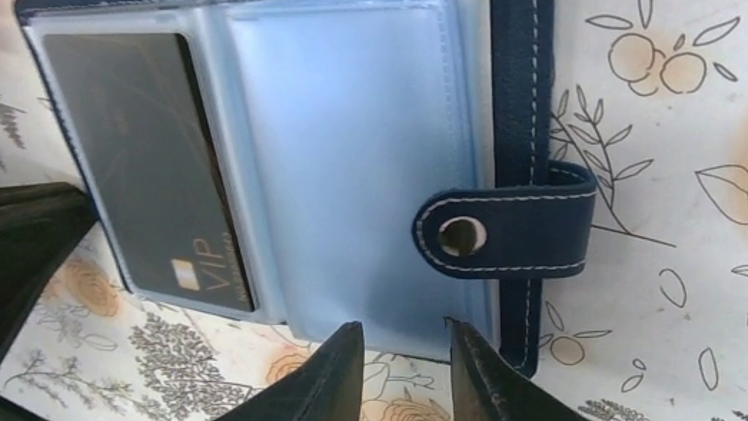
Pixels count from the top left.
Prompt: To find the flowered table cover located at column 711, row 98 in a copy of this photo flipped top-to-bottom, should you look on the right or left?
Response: Right

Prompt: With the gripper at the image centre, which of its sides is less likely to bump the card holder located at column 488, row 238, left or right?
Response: Left

